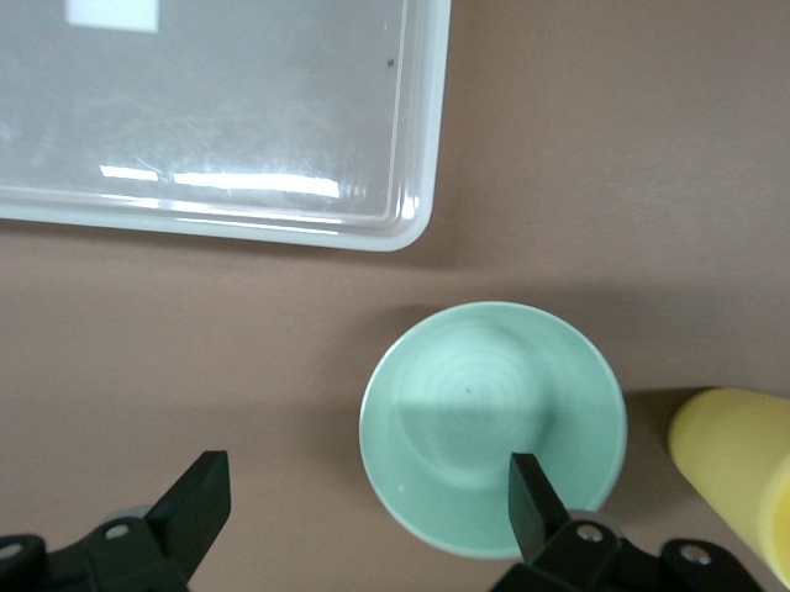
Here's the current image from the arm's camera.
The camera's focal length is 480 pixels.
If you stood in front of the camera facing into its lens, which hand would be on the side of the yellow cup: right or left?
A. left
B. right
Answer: A
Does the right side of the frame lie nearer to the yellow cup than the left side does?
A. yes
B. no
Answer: A
